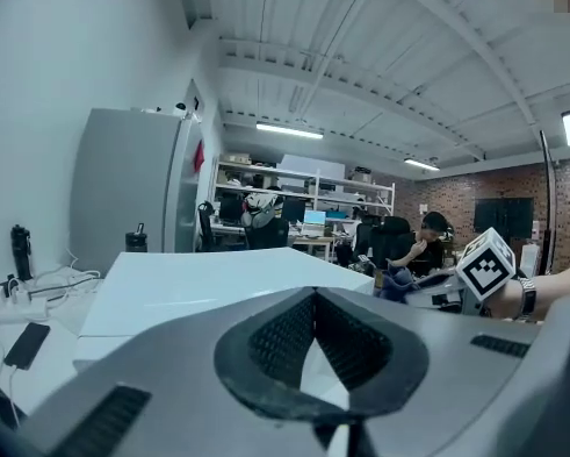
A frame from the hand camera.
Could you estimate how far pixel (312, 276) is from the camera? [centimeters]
34.9 cm.
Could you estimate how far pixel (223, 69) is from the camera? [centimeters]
159.7 cm.
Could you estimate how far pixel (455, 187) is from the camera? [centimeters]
321.5 cm.
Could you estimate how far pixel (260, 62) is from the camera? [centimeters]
159.1 cm.
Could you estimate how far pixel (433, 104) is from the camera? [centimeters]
159.9 cm.
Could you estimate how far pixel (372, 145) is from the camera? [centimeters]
351.7 cm.
